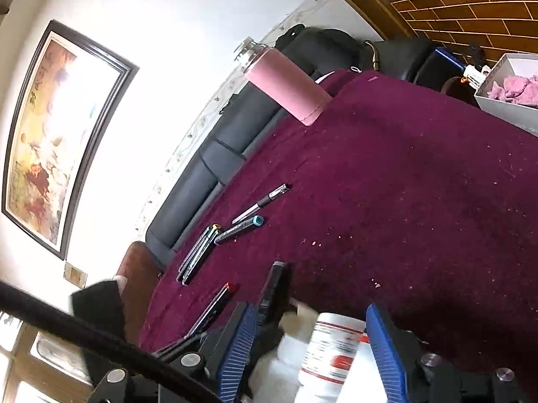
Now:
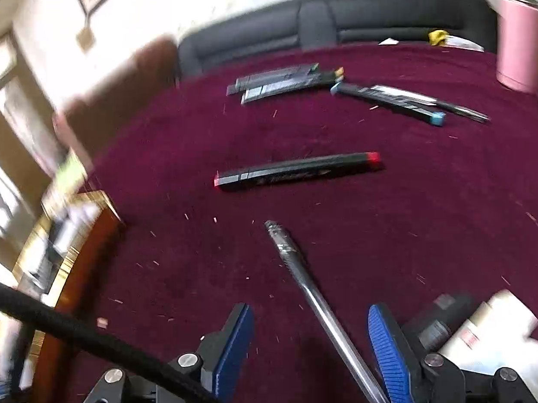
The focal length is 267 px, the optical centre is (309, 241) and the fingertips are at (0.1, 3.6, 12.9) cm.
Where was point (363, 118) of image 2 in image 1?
[231, 255]
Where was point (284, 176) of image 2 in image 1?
[202, 326]
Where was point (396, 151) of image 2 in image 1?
[244, 269]
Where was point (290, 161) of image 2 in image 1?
[201, 315]
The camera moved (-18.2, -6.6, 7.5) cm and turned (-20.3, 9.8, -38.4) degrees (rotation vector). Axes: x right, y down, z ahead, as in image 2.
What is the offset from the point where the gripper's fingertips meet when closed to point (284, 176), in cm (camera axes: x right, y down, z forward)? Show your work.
Same point in image 1: (202, 326)
Lens distortion: too large to triangulate
Depth ≈ 22.7 cm
Right of the camera = (x − centre x) × depth / focal length = (284 − 309) × 22.7 / 267 = -2.1 cm
Down from the camera = (y − centre y) × depth / focal length = (176 − 241) × 22.7 / 267 = -5.5 cm
Offset = (right, down, depth) − fingertips = (-2.1, -5.5, 22.7) − (0.1, 3.6, 12.9) = (-2.2, -9.1, 9.8) cm
Is that point where the fingertips would close? no
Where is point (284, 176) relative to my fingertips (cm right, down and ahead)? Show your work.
Same point in image 1: (202, 326)
Lens distortion: too large to triangulate
Depth ≈ 22.8 cm
Right of the camera ≈ -2.1 cm
Down from the camera ≈ -5.7 cm
Offset = (right, down, depth) − fingertips = (-2.1, -5.7, 22.8) − (0.1, 3.6, 12.9) = (-2.2, -9.3, 9.9) cm
Is that point where the fingertips would close? no
